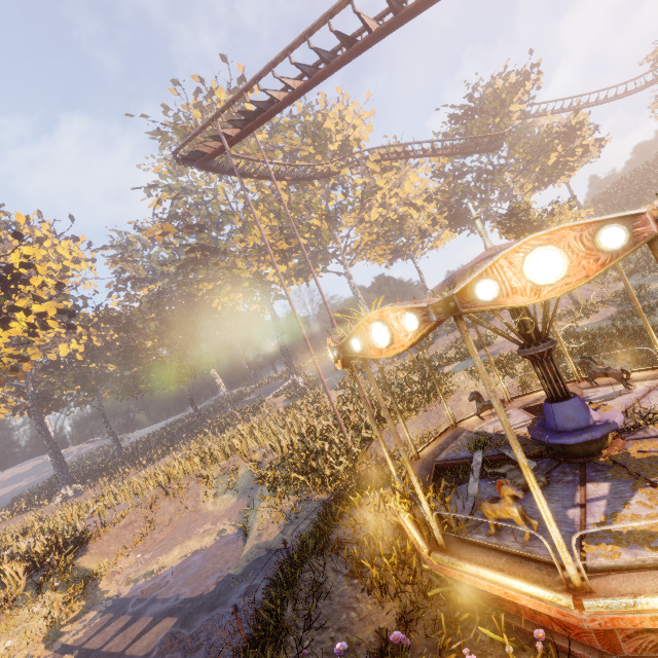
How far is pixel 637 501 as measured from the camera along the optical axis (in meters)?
4.69

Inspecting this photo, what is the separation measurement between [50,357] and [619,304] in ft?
176

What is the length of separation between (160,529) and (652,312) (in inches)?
982

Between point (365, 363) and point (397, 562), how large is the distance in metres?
4.18

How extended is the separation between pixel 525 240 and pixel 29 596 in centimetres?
1939

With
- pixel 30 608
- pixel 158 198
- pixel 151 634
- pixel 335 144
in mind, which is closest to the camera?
pixel 151 634

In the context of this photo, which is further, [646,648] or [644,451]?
[644,451]

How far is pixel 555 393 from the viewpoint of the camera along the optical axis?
6.61 metres

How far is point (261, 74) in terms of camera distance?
12570 mm

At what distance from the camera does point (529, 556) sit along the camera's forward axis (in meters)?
4.54

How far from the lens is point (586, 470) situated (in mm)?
5789

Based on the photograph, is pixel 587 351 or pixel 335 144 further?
pixel 335 144

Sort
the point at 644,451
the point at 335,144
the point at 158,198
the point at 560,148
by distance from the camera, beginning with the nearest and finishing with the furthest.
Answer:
the point at 644,451, the point at 560,148, the point at 335,144, the point at 158,198

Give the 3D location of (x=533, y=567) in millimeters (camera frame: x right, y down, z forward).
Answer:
(2624, 3060, 4230)

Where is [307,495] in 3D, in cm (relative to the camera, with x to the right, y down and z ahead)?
(-80, 630, 1248)

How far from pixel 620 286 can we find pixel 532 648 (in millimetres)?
22650

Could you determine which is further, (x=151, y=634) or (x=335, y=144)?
(x=335, y=144)

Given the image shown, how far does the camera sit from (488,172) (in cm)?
3041

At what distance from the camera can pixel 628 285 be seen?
26.5 ft

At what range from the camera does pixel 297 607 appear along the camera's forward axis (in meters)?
6.52

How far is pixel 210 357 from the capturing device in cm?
4162

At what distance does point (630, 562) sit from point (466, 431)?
5760mm

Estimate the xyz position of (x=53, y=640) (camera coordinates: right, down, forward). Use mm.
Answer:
(-9306, 10524, 11133)
